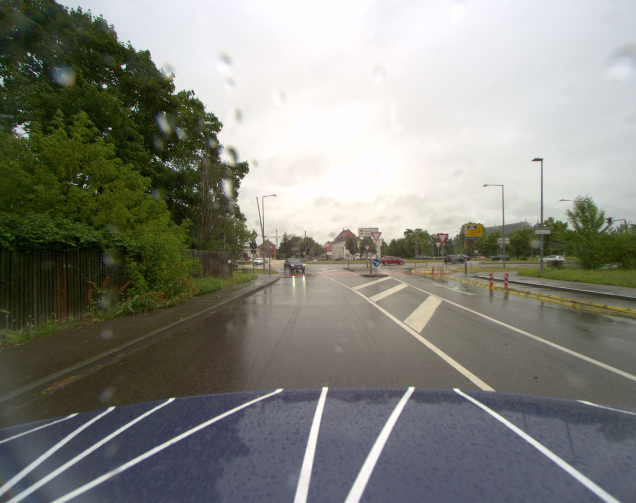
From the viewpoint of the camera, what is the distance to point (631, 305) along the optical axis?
827cm

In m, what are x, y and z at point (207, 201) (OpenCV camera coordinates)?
(-7.06, -3.12, 16.64)

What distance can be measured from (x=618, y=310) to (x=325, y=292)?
400 inches

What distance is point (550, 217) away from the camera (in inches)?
2351

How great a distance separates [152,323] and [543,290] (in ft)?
53.6

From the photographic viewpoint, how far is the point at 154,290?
8.54m

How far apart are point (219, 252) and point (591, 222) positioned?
28384mm

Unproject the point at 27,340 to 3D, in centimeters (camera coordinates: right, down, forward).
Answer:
(-584, 179, 527)

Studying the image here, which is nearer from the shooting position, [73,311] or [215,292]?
[73,311]

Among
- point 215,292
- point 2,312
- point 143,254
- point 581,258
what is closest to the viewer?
point 2,312

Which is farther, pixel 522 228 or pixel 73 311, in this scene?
pixel 522 228

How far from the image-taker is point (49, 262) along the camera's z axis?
5892 mm

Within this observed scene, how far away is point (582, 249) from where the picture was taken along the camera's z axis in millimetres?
18951

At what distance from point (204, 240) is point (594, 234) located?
1154 inches

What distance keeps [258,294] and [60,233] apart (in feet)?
26.6

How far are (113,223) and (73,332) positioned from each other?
4.59 m

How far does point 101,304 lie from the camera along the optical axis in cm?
689

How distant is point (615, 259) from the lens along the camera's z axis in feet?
62.7

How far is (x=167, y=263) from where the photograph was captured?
8.85 metres

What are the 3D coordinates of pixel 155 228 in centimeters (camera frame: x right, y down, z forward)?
(-657, -92, 1057)

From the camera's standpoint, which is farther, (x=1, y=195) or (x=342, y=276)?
(x=342, y=276)

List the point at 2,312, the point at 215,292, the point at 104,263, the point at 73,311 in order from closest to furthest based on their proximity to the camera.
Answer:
the point at 2,312 < the point at 73,311 < the point at 104,263 < the point at 215,292

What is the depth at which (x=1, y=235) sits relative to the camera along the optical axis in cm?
491
